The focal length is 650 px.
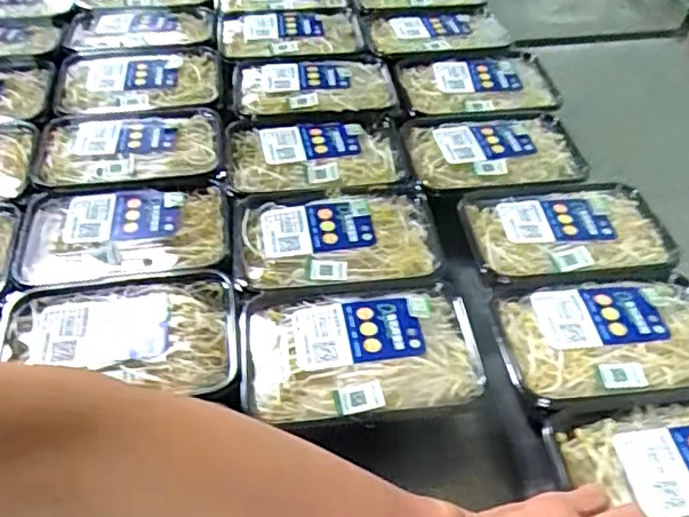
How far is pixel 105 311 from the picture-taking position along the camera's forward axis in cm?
55.8

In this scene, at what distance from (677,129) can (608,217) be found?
1.412 feet

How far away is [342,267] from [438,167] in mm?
185

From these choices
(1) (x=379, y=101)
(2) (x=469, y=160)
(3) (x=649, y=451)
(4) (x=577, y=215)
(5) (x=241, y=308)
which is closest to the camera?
(3) (x=649, y=451)

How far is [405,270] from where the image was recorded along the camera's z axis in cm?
58.1

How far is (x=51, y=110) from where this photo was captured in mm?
849

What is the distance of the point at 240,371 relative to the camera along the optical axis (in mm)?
516

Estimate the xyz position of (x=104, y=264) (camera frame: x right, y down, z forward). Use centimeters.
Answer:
(-21.8, 0.6, 59.2)

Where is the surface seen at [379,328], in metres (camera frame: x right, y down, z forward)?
(0.029, 0.057, 0.523)

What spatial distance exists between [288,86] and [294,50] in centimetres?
15.3

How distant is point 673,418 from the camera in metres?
0.48

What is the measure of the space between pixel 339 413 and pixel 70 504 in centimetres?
22.5

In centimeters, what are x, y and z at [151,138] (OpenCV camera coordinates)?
(-22.8, -14.1, 76.7)

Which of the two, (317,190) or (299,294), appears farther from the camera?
(317,190)

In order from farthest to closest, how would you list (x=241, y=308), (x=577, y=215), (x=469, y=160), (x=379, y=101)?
(x=379, y=101)
(x=469, y=160)
(x=577, y=215)
(x=241, y=308)

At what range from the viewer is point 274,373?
508mm

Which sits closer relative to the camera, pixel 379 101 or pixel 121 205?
pixel 121 205

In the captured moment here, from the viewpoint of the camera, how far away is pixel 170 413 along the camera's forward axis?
311mm

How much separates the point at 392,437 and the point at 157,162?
1.351 ft

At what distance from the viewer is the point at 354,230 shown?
2.017ft

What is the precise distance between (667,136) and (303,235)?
64.4 centimetres

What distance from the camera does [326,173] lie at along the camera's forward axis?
696 millimetres

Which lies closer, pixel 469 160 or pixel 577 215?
pixel 577 215
